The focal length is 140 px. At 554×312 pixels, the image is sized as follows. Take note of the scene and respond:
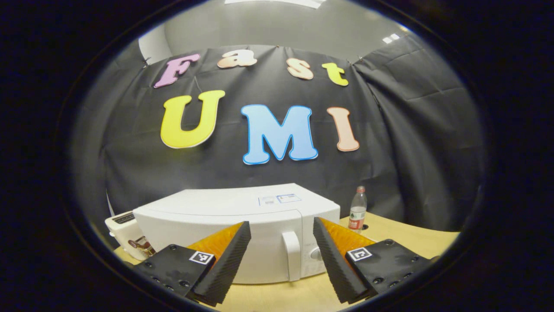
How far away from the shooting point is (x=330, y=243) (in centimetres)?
8.3

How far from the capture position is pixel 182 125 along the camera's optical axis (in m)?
0.528

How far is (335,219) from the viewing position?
20.7 cm

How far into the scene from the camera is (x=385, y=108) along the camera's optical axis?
793 mm

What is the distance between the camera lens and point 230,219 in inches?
7.44

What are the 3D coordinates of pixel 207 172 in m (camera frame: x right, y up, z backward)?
(-0.299, -0.067, -0.537)

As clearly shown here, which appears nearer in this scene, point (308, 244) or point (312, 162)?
point (308, 244)

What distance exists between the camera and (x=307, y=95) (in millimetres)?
727

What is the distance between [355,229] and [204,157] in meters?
0.716

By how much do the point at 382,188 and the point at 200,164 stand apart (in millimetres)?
1076

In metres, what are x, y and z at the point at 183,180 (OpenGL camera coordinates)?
(-0.411, -0.106, -0.500)

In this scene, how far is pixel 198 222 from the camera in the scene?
0.174 meters

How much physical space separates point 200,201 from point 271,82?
2.474 feet

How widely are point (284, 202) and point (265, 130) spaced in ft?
1.430

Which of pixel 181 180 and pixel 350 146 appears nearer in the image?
pixel 181 180

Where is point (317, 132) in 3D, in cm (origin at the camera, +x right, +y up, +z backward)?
(21.0, 15.8, -69.8)

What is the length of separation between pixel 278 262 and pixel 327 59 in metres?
1.450

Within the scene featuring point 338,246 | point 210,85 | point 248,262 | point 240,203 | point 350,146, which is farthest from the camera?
point 350,146

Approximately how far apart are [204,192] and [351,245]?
0.449m

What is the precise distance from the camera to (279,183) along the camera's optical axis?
2.032ft

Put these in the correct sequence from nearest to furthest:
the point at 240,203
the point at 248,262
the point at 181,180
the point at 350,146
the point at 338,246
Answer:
the point at 338,246, the point at 248,262, the point at 240,203, the point at 181,180, the point at 350,146

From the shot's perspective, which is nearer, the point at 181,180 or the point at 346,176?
the point at 181,180

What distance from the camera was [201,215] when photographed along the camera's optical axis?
198 mm
